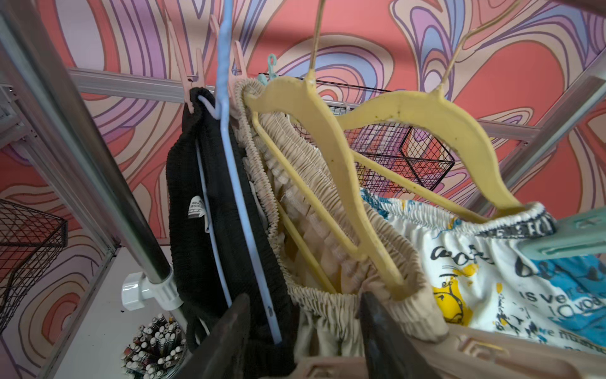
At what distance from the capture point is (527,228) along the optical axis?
151mm

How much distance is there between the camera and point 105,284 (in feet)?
1.825

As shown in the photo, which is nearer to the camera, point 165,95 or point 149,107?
point 165,95

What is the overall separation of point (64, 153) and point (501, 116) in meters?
0.808

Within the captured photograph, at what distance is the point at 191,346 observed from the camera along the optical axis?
0.710 feet

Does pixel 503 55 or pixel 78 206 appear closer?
pixel 503 55

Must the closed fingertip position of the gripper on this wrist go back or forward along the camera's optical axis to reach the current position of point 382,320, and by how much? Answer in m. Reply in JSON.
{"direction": "back", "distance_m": 0.020}

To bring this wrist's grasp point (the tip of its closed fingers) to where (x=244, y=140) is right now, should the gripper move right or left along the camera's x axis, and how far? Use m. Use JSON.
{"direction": "left", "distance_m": 0.055}

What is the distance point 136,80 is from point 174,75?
64mm

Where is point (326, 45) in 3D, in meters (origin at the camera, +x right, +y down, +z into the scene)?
(0.044, -0.259, 0.415)

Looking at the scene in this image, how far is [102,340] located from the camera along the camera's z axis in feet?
1.565

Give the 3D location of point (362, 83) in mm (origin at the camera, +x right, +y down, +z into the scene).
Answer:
(130, -214, 471)

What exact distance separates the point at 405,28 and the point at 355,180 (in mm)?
456

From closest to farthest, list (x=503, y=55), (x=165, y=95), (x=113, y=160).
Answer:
(x=113, y=160) < (x=165, y=95) < (x=503, y=55)

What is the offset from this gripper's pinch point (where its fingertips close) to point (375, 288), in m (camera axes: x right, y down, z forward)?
(0.041, 0.005, 0.027)

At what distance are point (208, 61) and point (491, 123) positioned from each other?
0.700 metres

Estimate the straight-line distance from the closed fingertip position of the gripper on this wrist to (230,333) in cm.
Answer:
3.4

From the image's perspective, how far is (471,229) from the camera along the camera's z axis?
6.57 inches

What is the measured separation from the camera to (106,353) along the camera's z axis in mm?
462

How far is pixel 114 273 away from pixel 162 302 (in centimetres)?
53.7

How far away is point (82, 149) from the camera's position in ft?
0.363

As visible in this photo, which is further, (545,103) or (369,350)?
(545,103)

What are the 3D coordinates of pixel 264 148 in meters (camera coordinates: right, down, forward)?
(-0.038, -0.033, 0.196)

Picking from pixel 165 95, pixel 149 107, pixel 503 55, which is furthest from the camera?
pixel 503 55

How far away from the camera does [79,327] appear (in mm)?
491

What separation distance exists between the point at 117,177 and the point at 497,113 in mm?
777

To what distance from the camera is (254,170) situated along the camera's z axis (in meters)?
0.187
